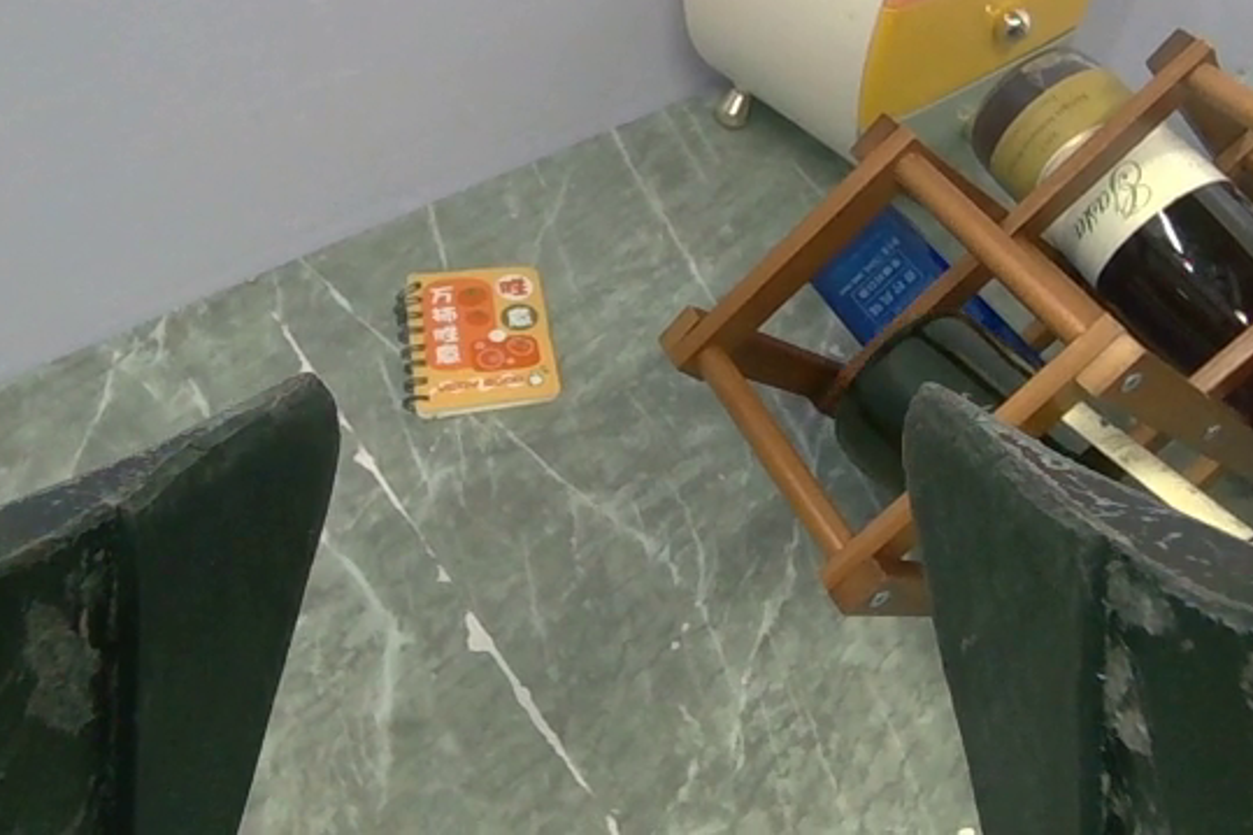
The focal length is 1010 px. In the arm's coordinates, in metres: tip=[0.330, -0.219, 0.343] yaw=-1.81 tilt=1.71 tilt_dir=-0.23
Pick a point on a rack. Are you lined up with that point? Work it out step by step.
Rack: pixel (789, 266)
Going straight down, the gripper lands: below the picture
Offset right in the picture ≈ 0.058 m
Offset up in the picture ≈ 0.181 m
Picture right, in the arm's axes = (cos(yaw), sin(yaw)) = (cos(-1.81), sin(-1.81)) = (-0.237, -0.972)
Picture up, in the arm's axes = (-sin(yaw), cos(yaw)) = (0.972, -0.237)
Move = offset right × picture right + offset up × picture up = 0.058 × (-0.237, -0.972) + 0.181 × (0.972, -0.237) = (0.162, -0.099) m
Target = tip + move = (0.330, -0.219) + (0.162, -0.099) = (0.492, -0.318) m
Length of the move = √(0.162² + (-0.099)²) = 0.190 m
Lined up (within 0.02 m)? 0.190 ≥ 0.02, so no
